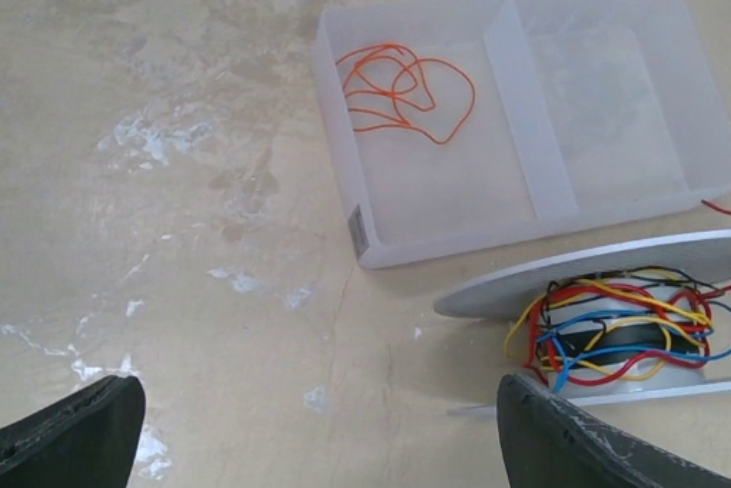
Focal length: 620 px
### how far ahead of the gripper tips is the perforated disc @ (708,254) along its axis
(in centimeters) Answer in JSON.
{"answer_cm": 12.0}

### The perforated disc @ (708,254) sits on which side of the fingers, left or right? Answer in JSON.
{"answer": "right"}

